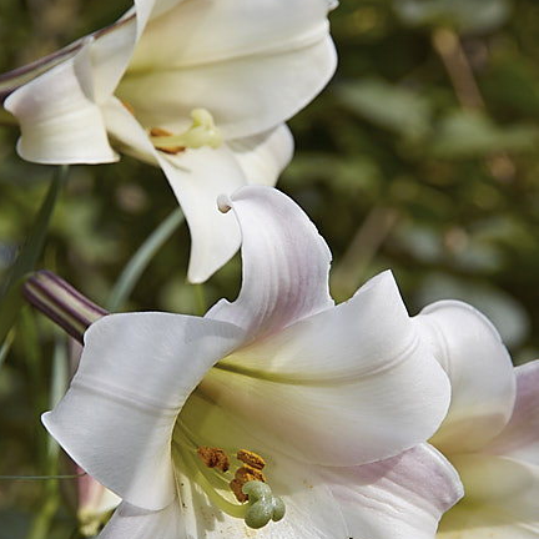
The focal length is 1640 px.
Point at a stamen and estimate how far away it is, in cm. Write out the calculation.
Location: (190, 135)
Endpoints: (152, 142), (217, 129)
Size in pixels = √((217 − 152)² + (142 − 129)²) = 66 px
Real size ≈ 2.1 cm
Distance = focal length × real size ÷ size in pixels = 1640 × 2.1 ÷ 66 = 52.2 cm
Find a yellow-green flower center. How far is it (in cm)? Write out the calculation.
Location: (230, 480)
Endpoints: (176, 438), (280, 519)
Size in pixels = √((280 − 176)² + (519 − 438)²) = 132 px
Real size ≈ 3.7 cm
Distance = focal length × real size ÷ size in pixels = 1640 × 3.7 ÷ 132 = 46.0 cm
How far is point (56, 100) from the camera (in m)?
0.473
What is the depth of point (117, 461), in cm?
40.2
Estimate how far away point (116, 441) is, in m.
0.401
